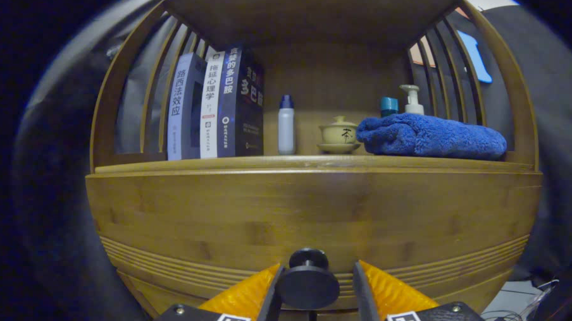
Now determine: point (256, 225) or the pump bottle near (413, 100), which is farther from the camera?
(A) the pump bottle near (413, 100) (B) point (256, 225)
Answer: A
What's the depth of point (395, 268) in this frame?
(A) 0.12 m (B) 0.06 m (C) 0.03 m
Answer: A
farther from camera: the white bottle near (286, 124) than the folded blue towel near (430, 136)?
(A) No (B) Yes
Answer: B
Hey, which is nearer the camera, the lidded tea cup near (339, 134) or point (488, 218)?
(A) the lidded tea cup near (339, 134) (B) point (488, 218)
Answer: B
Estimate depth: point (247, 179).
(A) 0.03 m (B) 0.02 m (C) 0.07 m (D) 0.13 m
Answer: D
